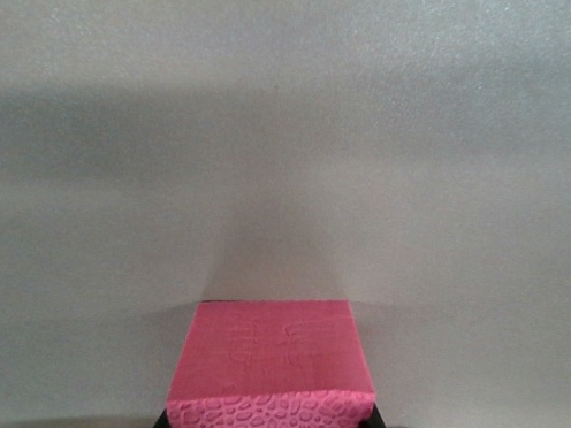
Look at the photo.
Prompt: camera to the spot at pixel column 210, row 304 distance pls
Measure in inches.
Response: 6.8 inches

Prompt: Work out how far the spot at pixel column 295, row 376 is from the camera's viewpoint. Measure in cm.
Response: 12.9 centimetres

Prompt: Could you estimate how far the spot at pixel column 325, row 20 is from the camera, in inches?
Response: 5.7 inches

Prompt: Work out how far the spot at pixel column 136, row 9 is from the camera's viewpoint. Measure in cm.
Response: 14.6 centimetres

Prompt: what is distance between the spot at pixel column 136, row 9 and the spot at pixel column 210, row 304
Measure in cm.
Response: 10.5 centimetres

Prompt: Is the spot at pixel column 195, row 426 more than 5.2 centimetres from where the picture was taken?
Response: yes

